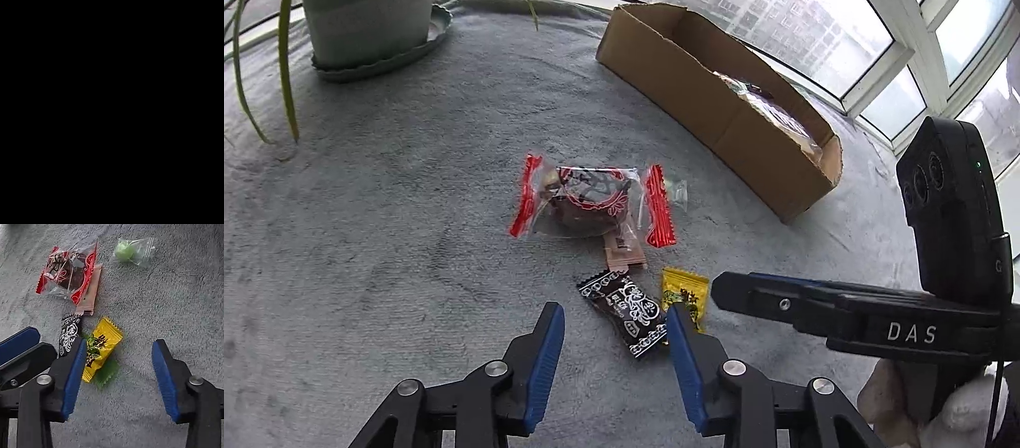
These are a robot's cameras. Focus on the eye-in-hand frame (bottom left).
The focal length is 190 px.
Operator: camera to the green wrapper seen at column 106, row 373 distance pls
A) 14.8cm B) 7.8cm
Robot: A
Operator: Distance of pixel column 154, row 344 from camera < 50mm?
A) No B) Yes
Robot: A
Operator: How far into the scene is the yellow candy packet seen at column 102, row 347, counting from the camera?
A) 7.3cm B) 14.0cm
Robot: B
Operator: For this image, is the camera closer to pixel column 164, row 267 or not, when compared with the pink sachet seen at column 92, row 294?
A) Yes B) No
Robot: A
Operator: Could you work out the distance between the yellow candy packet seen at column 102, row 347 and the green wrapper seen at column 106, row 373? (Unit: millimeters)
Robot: 23mm
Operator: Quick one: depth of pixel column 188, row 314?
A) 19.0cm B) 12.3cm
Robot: B
